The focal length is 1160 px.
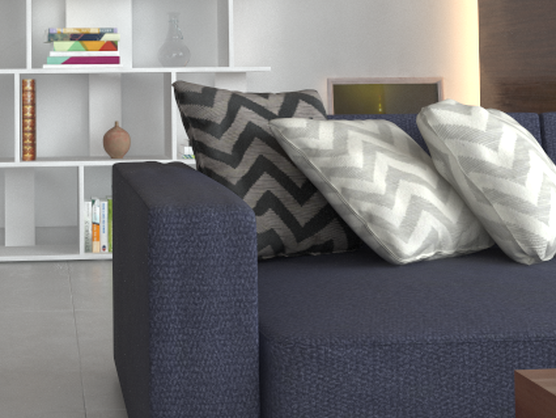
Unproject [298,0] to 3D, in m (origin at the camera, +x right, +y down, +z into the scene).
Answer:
(0.09, -0.87, 4.86)

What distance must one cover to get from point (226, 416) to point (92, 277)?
235 cm

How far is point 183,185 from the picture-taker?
205cm

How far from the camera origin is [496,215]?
8.01ft

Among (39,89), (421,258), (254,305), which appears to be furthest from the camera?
(39,89)

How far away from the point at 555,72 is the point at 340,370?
2.63m

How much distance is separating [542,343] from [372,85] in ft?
10.3

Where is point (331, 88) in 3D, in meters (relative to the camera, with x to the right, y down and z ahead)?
(0.23, -0.51, 4.90)

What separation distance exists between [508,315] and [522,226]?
1.56ft

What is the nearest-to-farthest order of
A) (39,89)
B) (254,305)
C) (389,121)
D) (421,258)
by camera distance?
(254,305), (421,258), (389,121), (39,89)

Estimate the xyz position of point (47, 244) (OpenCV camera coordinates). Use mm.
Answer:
(-942, 149, 4745)

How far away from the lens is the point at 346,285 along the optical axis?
7.06ft

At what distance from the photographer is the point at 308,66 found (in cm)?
489

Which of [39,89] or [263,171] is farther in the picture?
[39,89]

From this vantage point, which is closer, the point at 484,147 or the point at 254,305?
the point at 254,305

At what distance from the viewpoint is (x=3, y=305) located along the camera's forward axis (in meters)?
3.61

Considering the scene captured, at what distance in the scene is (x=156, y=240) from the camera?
1819 mm

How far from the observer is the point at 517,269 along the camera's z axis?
236cm

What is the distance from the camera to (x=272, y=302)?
6.79 ft

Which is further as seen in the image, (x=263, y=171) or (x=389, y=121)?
(x=389, y=121)

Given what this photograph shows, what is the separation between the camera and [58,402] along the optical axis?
2.56 metres

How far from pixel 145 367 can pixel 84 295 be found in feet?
6.38

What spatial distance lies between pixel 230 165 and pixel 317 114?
0.30 m
